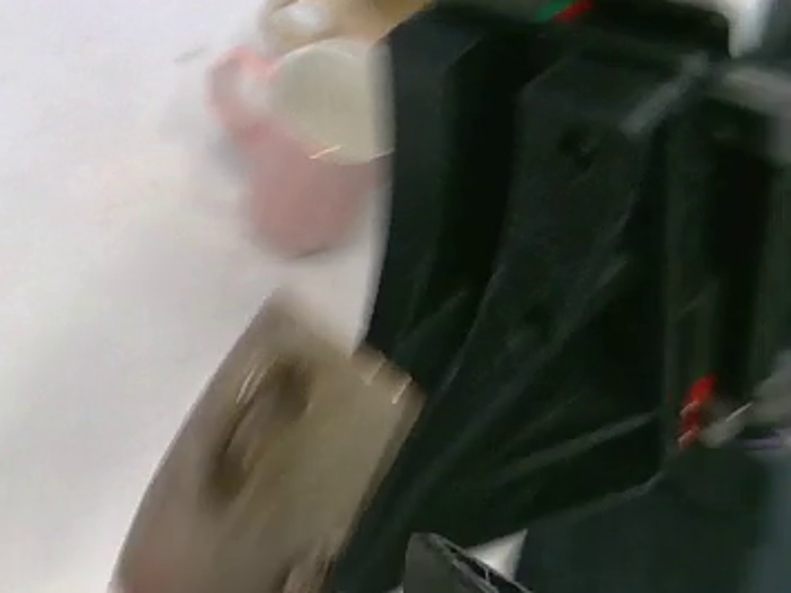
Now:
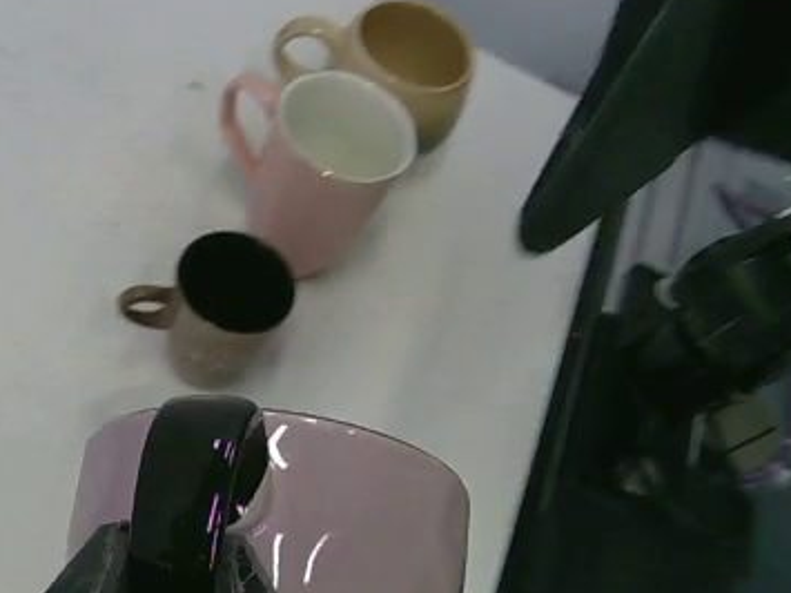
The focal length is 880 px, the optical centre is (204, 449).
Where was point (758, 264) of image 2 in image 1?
moved
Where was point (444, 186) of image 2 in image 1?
hidden
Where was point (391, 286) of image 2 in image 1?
hidden
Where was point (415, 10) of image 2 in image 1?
out of view
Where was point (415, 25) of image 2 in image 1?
out of view
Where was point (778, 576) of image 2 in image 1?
out of view
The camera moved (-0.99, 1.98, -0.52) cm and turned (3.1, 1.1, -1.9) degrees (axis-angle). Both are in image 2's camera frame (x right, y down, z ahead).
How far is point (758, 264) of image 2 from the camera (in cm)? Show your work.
Same point in image 1: it moved, so can't triangulate
Depth ≈ 47.8 cm
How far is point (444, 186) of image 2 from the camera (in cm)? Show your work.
Same point in image 1: hidden, so can't triangulate
Depth ≈ 65.0 cm
